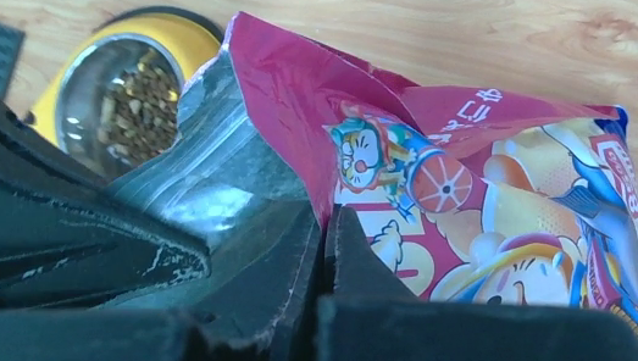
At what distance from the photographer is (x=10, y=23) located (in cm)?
57.4

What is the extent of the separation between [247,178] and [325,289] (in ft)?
0.272

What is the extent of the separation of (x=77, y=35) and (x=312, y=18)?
0.848 ft

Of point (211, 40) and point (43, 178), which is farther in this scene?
point (211, 40)

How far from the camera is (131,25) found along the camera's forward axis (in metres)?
0.474

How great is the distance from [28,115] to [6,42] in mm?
125

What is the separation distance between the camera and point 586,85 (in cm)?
38.6

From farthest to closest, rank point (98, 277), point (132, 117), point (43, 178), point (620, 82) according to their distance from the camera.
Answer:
point (132, 117) > point (620, 82) > point (98, 277) > point (43, 178)

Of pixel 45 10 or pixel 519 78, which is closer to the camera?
pixel 519 78

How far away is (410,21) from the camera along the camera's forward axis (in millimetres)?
431

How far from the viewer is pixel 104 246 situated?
0.178 meters

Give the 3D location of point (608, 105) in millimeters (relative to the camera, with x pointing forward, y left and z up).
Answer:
(382, -219, 57)

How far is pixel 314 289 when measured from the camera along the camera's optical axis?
0.094m

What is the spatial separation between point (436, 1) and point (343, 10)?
80 mm

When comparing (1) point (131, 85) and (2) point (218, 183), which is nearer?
(2) point (218, 183)

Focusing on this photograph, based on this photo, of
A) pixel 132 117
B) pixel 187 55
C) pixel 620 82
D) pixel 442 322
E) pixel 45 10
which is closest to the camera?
pixel 442 322

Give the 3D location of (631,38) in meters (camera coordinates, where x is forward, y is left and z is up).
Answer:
(0.377, -0.236, 0.107)

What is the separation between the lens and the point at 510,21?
40.5 cm

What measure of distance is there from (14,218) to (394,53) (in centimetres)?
33.7

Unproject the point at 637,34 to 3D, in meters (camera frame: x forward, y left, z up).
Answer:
(0.375, -0.240, 0.109)

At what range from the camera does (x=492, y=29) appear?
16.14 inches

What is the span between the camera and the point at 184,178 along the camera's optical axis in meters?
0.178

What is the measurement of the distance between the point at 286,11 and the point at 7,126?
33.9 centimetres
